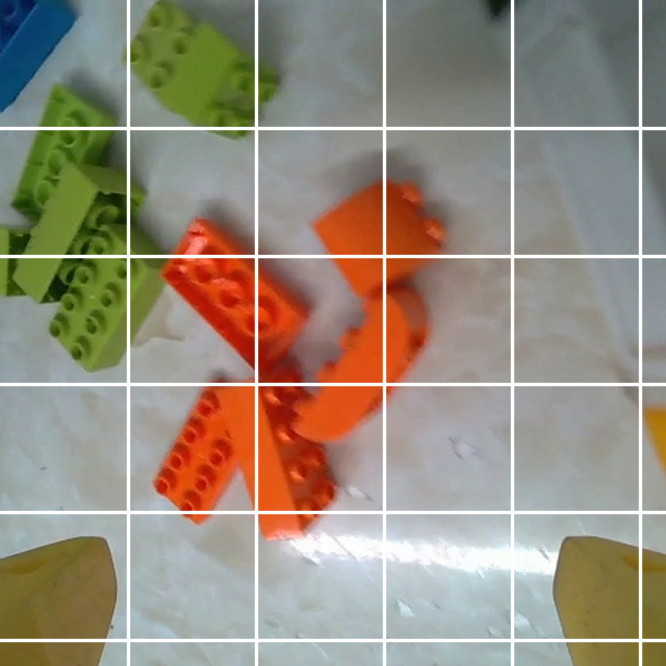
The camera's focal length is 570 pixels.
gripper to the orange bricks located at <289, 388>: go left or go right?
left
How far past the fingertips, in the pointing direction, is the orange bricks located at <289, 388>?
5.3 inches
